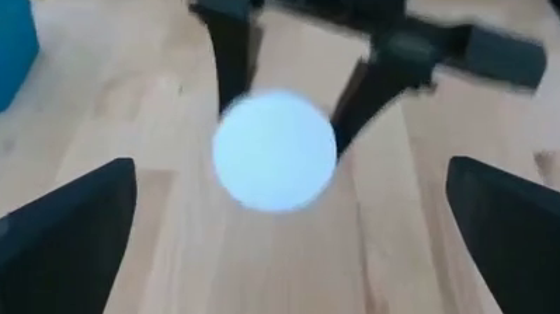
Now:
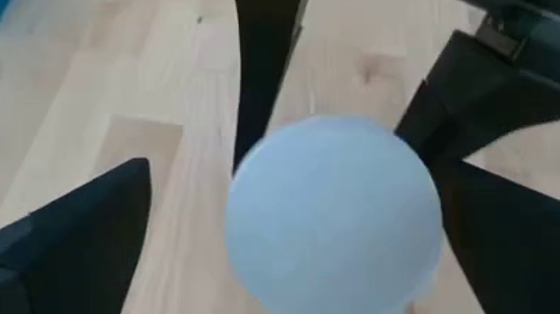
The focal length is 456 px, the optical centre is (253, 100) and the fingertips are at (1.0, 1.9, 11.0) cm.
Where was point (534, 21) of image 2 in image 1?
[389, 36]
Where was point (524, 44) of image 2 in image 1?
[383, 50]
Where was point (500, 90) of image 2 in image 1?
[370, 80]
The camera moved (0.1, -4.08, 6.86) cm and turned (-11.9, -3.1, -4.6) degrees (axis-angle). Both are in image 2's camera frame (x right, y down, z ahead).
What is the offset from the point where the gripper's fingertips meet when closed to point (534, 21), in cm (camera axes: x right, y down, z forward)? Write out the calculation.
Same point in image 1: (389, 36)
Lens distortion: small
Corrected for the turn = (389, 36) rotated by (11.9, 3.1, 4.6) degrees = (433, -54)
Parallax in x = 433 - 534 = -101 px
Pixels from centre = 433 - 253 = 180 px
Depth = (focal length * move right - pixels from centre * move ahead) / parallax = (456 * 0.1 - 180 * 6.86) / (-101) = (45.6 - 1234.8) / (-101) = -1189.2 / (-101) = 11.8 cm
Right of the camera = (x - centre x) * depth / focal length = (534 - 253) * 11.8 / 456 = 7.3 cm
Down from the camera = (y - centre y) * depth / focal length = (21 - 100) * 11.8 / 456 = -2.0 cm
From the fingertips = (right, down, depth) - fingertips = (7.3, -2.0, 11.8) - (1.0, 1.9, 11.0) = (6.3, -3.9, 0.8) cm
Between the fingers? no
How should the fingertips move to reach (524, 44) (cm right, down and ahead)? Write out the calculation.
Same point in image 1: (383, 50)
Lens distortion: small
Corrected for the turn = (383, 50) rotated by (11.9, 3.1, 4.6) degrees = (424, -39)
Parallax in x = 424 - 524 = -100 px
Pixels from centre = 424 - 253 = 171 px
Depth = (focal length * move right - pixels from centre * move ahead) / parallax = (456 * 0.1 - 171 * 6.86) / (-100) = (45.6 - 1173.06) / (-100) = -1127.46 / (-100) = 11.3 cm
Right of the camera = (x - centre x) * depth / focal length = (524 - 253) * 11.3 / 456 = 6.7 cm
Down from the camera = (y - centre y) * depth / focal length = (44 - 100) * 11.3 / 456 = -1.4 cm
From the fingertips = (right, down, depth) - fingertips = (6.7, -1.4, 11.3) - (1.0, 1.9, 11.0) = (5.7, -3.3, 0.3) cm
Between the fingers? no
